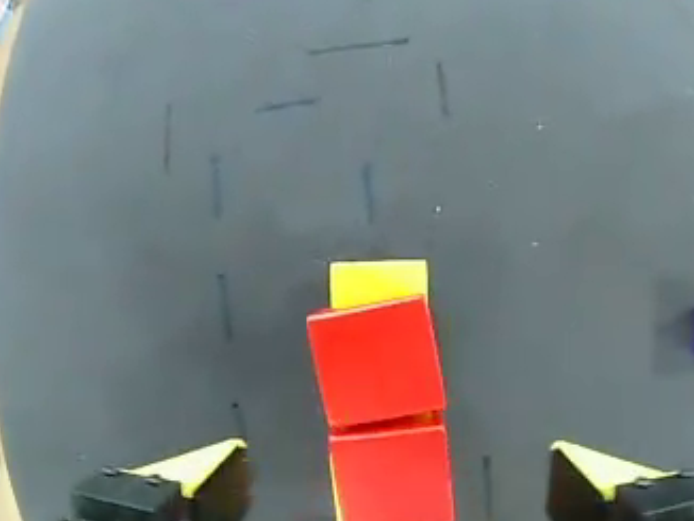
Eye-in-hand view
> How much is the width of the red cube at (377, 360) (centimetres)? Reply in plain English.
The span of the red cube at (377, 360) from edge to edge is 3.0 centimetres.
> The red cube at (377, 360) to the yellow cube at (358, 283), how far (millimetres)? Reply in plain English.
The red cube at (377, 360) and the yellow cube at (358, 283) sit about 37 millimetres from each other.
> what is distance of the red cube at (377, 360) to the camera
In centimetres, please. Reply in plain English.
The red cube at (377, 360) sits 11.0 centimetres from the camera.
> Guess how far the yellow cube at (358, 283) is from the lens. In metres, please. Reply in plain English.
The yellow cube at (358, 283) has a depth from the camera of 0.140 metres.
